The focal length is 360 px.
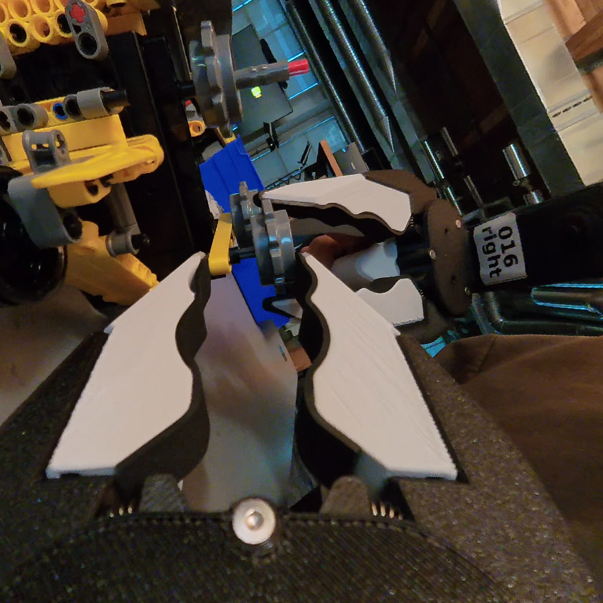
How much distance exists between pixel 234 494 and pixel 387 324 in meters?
0.185

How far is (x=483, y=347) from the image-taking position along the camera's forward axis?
1.319 feet

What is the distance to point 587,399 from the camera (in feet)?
0.931

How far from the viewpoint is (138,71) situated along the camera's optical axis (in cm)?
11.7

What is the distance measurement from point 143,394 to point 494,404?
30.8cm

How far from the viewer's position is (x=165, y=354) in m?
0.083

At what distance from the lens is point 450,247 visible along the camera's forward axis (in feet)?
0.769

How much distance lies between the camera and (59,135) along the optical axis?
0.294ft

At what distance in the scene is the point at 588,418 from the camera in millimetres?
269

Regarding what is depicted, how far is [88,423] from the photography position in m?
0.066

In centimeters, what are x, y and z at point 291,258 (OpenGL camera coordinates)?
(-0.5, 1.7, -13.9)

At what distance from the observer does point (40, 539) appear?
50mm

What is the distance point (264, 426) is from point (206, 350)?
0.374 feet

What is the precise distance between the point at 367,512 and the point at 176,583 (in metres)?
0.030

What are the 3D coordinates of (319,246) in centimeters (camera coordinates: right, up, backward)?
(1.0, 3.8, -25.0)

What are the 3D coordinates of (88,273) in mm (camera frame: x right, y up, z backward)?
(-79, 10, -125)
